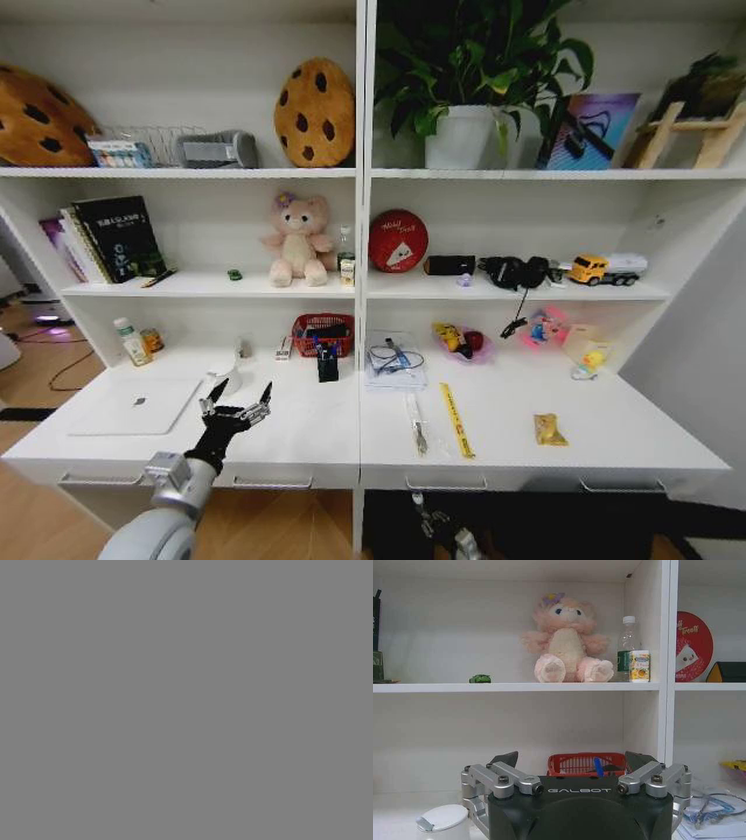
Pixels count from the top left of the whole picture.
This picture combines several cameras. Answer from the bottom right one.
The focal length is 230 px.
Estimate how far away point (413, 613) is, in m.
0.70
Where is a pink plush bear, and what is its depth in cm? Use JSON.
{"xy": [567, 638], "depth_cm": 62.6}
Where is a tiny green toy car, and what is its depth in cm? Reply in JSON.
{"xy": [480, 678], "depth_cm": 58.5}
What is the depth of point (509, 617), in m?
0.73
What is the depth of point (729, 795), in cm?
65.2
